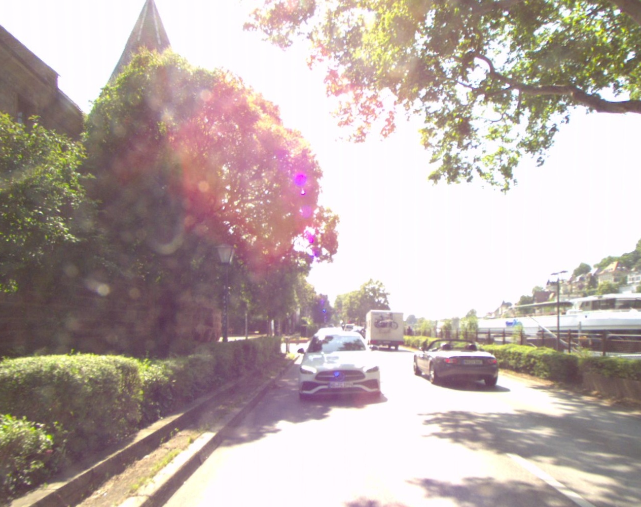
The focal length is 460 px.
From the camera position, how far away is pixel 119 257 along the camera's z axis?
1248 centimetres

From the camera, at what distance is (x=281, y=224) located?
1471cm

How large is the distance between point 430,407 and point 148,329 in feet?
58.3

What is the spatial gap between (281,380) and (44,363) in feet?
21.4

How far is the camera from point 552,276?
65.3ft

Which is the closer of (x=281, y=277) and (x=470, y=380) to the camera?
(x=470, y=380)

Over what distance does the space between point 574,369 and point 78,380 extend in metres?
11.6

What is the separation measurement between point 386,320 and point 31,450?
2657 centimetres

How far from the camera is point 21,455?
327 cm

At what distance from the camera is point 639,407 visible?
8.69 meters

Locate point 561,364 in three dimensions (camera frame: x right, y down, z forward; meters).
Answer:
(6.42, 2.95, 11.84)

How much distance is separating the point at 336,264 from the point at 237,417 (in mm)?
10942

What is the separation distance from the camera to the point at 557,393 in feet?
36.6

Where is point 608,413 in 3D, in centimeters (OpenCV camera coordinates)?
(571, 314, 862)

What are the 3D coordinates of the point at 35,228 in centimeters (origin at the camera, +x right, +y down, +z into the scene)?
(-534, -42, 897)

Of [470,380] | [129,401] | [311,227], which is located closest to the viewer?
[129,401]

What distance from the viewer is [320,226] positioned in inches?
703

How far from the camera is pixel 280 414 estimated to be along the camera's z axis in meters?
8.73

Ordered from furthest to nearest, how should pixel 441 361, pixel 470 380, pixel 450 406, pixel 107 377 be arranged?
pixel 441 361 > pixel 470 380 > pixel 450 406 > pixel 107 377

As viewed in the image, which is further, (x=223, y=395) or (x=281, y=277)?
(x=281, y=277)

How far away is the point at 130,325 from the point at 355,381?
47.4 ft

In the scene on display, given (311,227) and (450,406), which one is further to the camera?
(311,227)

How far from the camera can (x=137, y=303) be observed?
21834mm
